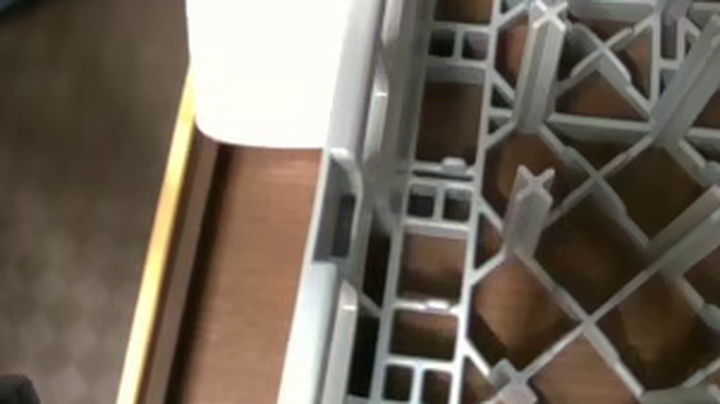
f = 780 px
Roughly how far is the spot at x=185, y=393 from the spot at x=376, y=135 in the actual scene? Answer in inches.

5.2 inches.

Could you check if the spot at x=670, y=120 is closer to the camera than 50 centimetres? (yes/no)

Yes.

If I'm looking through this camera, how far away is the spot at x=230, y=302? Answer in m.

0.309 metres.

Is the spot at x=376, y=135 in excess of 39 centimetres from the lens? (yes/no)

No.

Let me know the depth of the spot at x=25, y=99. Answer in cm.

34.3 centimetres.

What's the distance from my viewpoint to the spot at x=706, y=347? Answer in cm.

28.0 centimetres.

